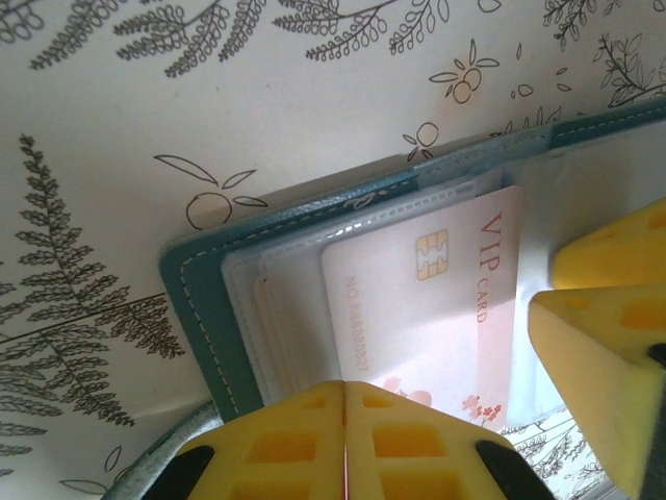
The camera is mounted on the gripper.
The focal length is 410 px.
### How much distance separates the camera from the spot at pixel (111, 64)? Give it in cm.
Approximately 6.5 centimetres.

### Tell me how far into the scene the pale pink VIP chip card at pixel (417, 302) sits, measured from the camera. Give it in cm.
Approximately 10.0 centimetres.

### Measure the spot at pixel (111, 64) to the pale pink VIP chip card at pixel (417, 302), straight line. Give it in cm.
Approximately 7.9 centimetres.

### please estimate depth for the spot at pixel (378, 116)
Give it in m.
Approximately 0.088 metres.

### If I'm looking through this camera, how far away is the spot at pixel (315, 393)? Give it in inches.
Approximately 3.2 inches.

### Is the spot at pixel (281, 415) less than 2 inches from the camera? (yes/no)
No.

